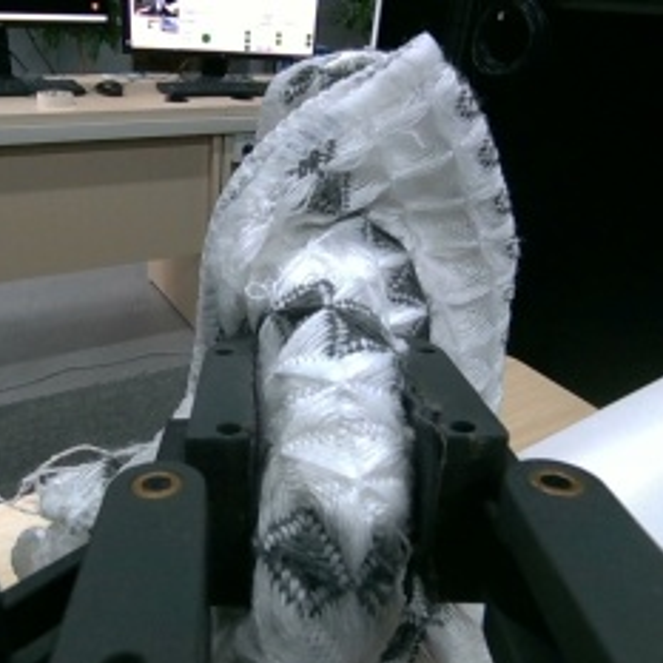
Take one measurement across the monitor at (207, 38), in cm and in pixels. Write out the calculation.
Actual size ≈ 58.7 cm
Opposite edges: (123, 38), (314, 38)
Apparent size = 314 - 123 = 191 px
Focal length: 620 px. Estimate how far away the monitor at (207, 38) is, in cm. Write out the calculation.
Depth = focal length × actual size / apparent size = 620 × 58.7 / 191 = 190.5 cm
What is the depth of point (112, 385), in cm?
177.3
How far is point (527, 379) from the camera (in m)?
0.746
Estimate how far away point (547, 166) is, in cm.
138.1
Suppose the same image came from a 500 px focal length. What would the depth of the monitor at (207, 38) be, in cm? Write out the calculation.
Depth = focal length × actual size / apparent size = 500 × 58.7 / 191 = 153.7 cm
